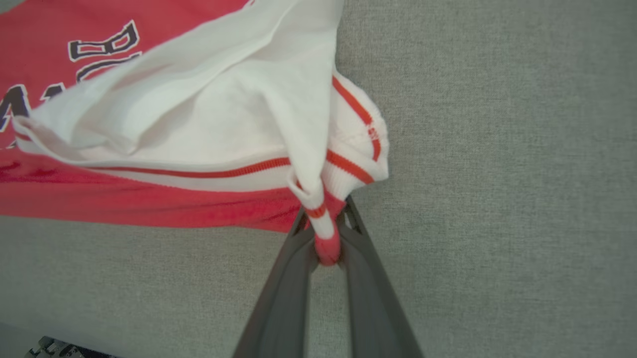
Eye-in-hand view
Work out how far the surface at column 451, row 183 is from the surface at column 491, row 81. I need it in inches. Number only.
2.7

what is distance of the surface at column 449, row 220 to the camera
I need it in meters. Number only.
0.144

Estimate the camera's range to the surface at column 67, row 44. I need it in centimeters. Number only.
18.0

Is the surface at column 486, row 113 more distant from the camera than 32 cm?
No.

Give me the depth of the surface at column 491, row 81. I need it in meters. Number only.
0.148

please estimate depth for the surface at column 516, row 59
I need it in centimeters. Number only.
14.8

